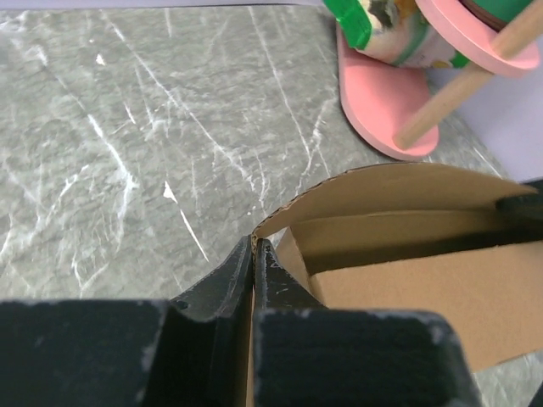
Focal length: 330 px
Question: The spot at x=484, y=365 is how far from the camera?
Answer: 6.5 inches

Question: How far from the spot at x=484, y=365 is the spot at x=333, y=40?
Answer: 23.4 inches

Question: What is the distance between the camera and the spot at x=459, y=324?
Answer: 6.6 inches

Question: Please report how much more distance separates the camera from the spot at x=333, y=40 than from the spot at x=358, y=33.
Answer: 4.5 inches

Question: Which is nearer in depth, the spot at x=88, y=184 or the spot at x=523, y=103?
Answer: the spot at x=88, y=184

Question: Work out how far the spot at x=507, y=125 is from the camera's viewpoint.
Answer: 25.2 inches

